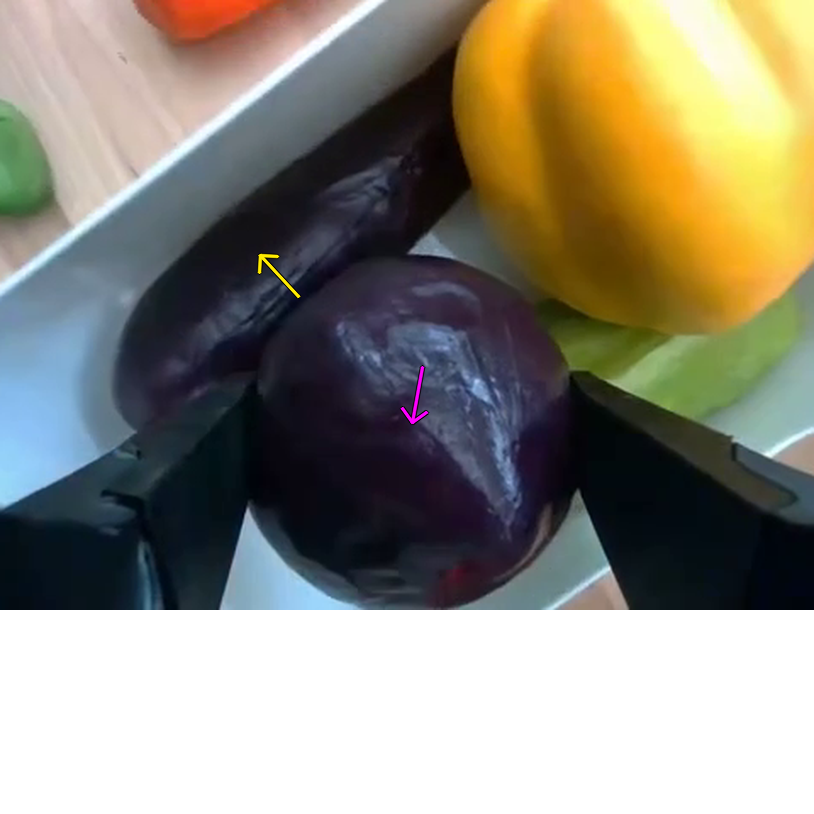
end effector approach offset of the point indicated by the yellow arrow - 1.4 in
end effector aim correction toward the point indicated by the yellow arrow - 1.5 in left; 0.8 in up
